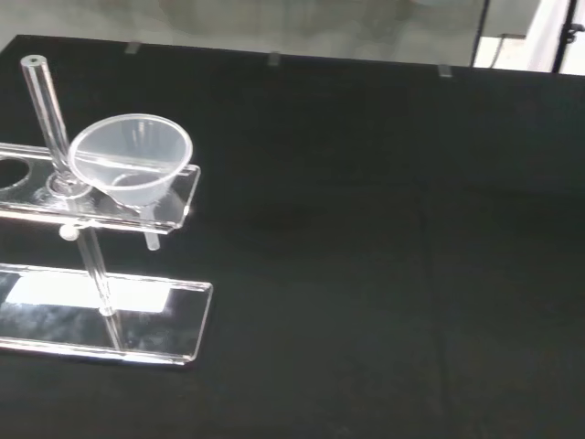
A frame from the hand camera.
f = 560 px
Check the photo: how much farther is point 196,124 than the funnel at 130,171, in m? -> 0.378
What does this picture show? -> A translucent plastic funnel sits in a clear stand with a vertical rod, on the left side of a black-covered table.
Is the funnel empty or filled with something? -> The funnel is empty.
